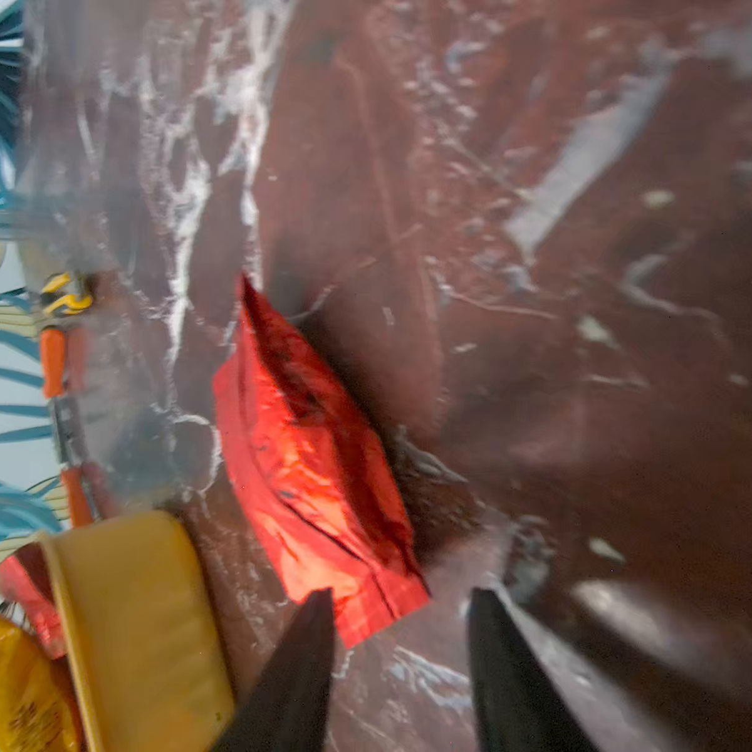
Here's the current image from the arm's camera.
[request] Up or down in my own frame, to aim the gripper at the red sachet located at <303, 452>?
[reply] Up
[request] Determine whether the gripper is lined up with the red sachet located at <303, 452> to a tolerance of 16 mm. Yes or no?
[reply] No
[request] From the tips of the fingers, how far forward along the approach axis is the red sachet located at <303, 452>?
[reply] 24 mm
